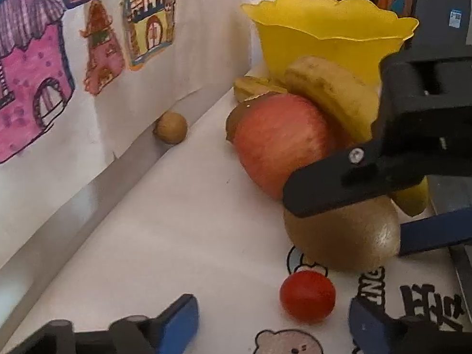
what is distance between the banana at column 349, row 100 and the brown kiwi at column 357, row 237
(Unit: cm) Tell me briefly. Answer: Straight line: 8 cm.
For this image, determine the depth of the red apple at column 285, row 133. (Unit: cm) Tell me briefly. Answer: 20 cm.
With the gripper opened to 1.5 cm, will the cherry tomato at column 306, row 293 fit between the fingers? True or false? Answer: False.
